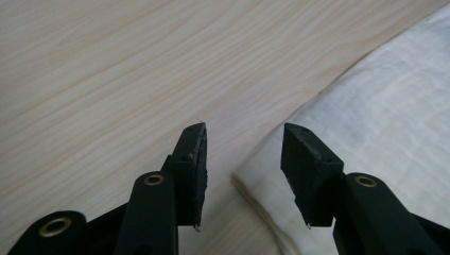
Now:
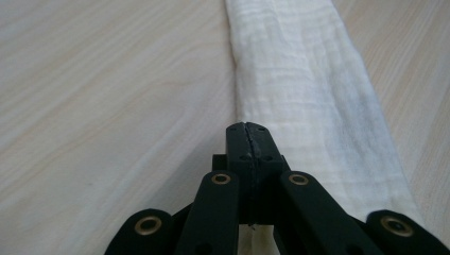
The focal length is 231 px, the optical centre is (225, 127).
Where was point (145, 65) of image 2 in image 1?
[248, 104]
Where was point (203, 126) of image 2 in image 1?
hidden
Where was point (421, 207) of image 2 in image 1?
out of view
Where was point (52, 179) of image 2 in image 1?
hidden
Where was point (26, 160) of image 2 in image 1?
hidden
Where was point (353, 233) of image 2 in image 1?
on the gripper
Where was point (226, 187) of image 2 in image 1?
on the gripper
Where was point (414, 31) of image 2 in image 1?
out of view
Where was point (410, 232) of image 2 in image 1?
on the gripper
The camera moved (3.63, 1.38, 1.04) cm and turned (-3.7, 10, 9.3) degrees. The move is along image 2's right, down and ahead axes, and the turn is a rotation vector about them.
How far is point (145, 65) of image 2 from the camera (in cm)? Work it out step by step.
Match in image 1: (248, 104)
Lens distortion: small
Without the rotation = (248, 104) rotated by (3.7, -10, -9.3) degrees = (202, 89)
Shift in x = 202 - 145 = 57 px
Pixels from centre = 202 - 225 = -23 px
Depth = (focal length × move right - pixels from centre × move ahead) / shift = (231 × 3.63 - (-23) × 1.04) / 57 = (838.53 - (-23.92)) / 57 = 862.45 / 57 = 15.1 cm
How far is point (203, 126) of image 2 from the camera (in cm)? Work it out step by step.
Match in image 1: hidden, so can't triangulate
Estimated depth ≈ 13.4 cm
